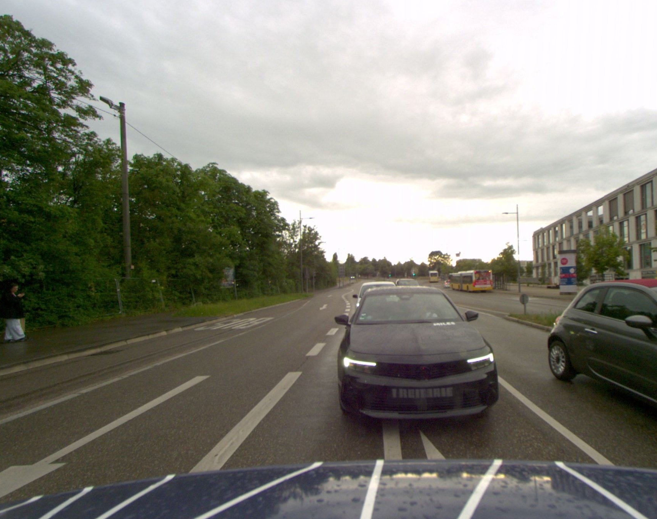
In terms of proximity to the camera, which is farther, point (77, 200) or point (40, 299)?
point (77, 200)

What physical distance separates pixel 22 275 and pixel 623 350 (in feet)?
55.7

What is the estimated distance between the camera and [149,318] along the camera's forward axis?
1872 centimetres

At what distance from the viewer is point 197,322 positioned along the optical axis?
1644cm

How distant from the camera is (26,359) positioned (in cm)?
934

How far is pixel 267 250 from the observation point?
134 ft

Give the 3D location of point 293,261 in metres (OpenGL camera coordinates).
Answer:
(-5.27, -0.60, -59.74)

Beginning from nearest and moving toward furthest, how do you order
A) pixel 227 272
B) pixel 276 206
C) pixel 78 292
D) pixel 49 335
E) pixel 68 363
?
1. pixel 68 363
2. pixel 49 335
3. pixel 78 292
4. pixel 227 272
5. pixel 276 206

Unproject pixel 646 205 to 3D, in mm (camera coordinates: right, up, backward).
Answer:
(42929, 7333, -41616)

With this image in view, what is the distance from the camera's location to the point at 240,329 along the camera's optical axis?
1456cm

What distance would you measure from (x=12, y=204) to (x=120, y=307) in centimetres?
671

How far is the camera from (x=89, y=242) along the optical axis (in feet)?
59.3

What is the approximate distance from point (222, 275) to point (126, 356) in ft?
64.4

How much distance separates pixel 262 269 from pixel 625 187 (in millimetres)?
52313

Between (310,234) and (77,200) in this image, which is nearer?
(77,200)

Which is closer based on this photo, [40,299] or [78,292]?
[40,299]

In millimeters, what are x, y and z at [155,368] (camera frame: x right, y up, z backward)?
(-3739, -2444, -8255)

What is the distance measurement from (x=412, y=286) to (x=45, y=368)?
19.7m

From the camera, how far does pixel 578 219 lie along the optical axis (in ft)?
203

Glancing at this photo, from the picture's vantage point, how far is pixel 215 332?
46.2ft

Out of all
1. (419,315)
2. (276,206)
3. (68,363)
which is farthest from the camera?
(276,206)

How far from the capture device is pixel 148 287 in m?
21.7

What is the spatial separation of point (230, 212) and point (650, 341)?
3525 cm
